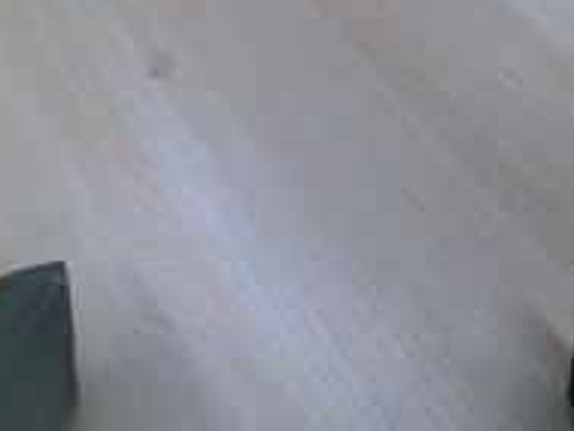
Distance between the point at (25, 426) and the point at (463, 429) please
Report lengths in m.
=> Close to 0.063 m.
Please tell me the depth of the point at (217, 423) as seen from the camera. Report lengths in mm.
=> The point at (217, 423) sits about 99 mm away.
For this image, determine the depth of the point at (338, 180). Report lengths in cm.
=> Somewhere near 12.5 cm.
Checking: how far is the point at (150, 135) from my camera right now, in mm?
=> About 130 mm.
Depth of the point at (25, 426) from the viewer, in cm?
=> About 7.1 cm.
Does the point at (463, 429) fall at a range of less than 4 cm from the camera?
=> Nope.
